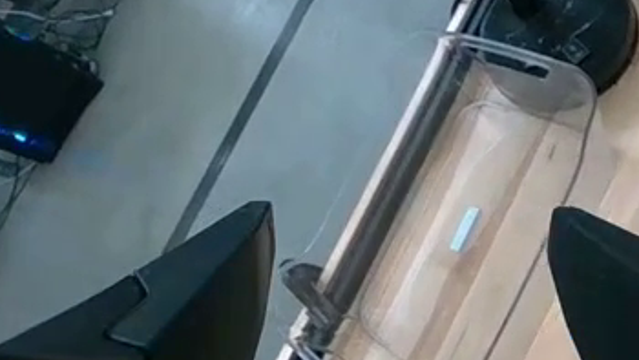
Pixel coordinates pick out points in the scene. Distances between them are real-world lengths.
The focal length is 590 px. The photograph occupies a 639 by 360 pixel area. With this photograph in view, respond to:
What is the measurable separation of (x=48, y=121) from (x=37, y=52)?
1.093 ft

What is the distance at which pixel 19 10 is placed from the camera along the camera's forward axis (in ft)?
9.485

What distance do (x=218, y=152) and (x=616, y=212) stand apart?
5.983 ft

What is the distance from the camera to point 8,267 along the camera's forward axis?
9.261ft

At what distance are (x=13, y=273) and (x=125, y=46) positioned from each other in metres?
1.126

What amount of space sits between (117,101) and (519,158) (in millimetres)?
2474

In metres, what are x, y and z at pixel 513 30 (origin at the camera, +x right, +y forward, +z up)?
(0.169, 0.492, 0.130)

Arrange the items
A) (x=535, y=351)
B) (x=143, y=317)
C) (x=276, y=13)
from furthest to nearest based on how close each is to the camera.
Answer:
1. (x=276, y=13)
2. (x=535, y=351)
3. (x=143, y=317)

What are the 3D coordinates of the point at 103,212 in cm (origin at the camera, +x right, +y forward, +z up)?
(-86.9, 248.6, -12.6)

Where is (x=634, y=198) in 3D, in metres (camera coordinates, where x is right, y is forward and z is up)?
(0.232, 0.419, -0.014)

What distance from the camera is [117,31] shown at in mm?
2897

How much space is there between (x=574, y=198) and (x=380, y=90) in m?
1.338

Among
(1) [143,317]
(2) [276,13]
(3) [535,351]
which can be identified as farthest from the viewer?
(2) [276,13]

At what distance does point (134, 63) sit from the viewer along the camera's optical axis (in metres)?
2.715

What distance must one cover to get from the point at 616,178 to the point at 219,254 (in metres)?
0.421

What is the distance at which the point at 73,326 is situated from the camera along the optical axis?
0.217ft

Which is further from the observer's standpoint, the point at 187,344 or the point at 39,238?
the point at 39,238

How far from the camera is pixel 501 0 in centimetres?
50.9

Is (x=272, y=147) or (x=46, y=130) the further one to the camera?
(x=46, y=130)

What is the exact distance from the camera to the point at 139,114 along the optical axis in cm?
255.5

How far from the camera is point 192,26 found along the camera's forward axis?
251.8 centimetres

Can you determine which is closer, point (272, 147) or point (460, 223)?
point (460, 223)

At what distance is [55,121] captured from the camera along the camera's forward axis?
2.815m
